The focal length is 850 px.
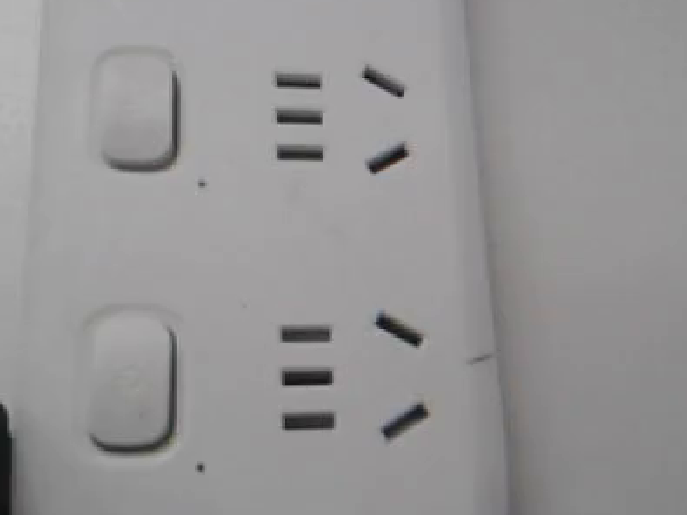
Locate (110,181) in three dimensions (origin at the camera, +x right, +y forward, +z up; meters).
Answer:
(-0.034, 0.126, 0.011)

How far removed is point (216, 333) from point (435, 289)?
0.109 ft

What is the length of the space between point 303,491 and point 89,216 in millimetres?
50

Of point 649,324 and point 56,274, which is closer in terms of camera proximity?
point 56,274

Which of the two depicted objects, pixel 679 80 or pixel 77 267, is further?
pixel 679 80

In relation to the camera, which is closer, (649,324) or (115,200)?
(115,200)

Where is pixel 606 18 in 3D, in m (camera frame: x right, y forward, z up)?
(0.058, 0.189, 0.053)

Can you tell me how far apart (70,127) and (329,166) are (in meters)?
0.04

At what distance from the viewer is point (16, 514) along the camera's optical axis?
0.374ft

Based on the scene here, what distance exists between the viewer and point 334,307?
4.94 inches

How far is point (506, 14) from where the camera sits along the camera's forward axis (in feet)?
0.61

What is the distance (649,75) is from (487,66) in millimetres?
36

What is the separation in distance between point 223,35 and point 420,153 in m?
0.04

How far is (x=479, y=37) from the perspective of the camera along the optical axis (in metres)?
0.18

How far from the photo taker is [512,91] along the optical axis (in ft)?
0.59

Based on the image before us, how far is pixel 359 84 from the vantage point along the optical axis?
0.14 m

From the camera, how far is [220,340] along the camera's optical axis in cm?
12.2

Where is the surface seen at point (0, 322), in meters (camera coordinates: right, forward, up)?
(-0.061, 0.153, -0.012)

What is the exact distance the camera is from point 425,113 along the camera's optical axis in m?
0.14

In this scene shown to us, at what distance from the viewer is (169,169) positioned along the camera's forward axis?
0.421ft

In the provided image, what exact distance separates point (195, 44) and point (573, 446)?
99 millimetres
